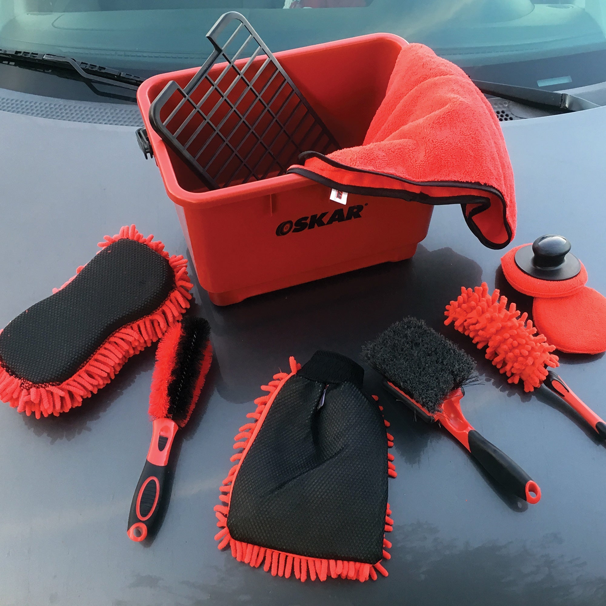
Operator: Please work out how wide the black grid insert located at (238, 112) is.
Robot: 20.5 centimeters
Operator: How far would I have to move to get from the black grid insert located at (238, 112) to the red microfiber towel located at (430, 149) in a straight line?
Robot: 33.0 centimeters
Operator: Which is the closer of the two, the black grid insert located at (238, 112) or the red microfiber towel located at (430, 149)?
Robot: The red microfiber towel
